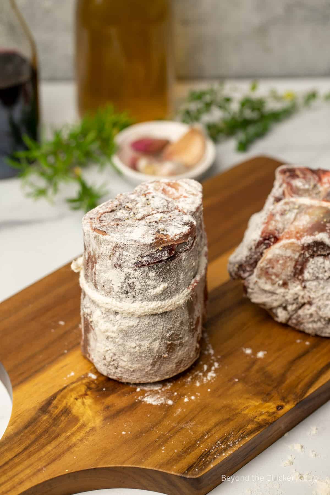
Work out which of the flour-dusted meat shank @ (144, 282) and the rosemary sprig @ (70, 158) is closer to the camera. the flour-dusted meat shank
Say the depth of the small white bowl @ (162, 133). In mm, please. approximately 795 millimetres
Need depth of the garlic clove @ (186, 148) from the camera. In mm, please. approximately 765 millimetres
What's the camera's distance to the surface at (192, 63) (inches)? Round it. approximately 37 inches
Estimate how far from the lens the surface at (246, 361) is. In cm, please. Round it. approximately 57 centimetres
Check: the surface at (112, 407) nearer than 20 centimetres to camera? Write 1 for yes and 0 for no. 0
